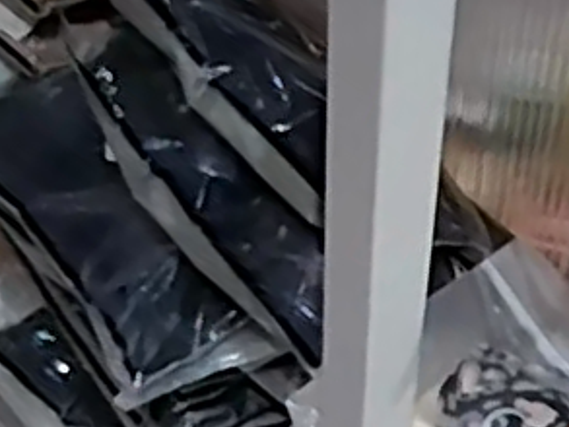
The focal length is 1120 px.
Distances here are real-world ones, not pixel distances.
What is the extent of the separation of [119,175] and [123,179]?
0.034 ft

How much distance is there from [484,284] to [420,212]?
40.0 centimetres

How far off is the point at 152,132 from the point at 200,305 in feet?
0.376

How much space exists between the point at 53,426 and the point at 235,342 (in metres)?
0.252

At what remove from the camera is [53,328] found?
910 millimetres

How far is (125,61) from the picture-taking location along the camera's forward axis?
75.4 centimetres

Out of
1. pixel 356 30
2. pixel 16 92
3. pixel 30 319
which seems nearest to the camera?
pixel 356 30

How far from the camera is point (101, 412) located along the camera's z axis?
841 millimetres

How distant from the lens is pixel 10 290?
0.942m

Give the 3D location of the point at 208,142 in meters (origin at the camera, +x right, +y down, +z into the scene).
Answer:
(-0.050, -0.047, 0.752)

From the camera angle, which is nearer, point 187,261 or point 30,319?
point 187,261

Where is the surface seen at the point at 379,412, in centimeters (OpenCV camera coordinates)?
(3.3, 6.9, 38.6)

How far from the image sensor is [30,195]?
30.02 inches

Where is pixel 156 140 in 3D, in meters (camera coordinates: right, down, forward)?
(-0.079, -0.045, 0.709)

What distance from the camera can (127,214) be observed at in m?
0.731

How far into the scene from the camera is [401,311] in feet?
1.181

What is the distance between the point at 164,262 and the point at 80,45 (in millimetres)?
160

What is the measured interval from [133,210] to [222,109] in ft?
0.295

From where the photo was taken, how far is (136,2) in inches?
28.83

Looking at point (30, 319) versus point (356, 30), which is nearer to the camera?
point (356, 30)

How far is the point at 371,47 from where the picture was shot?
0.952ft

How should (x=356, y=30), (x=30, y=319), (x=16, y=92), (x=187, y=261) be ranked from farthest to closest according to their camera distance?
1. (x=30, y=319)
2. (x=16, y=92)
3. (x=187, y=261)
4. (x=356, y=30)
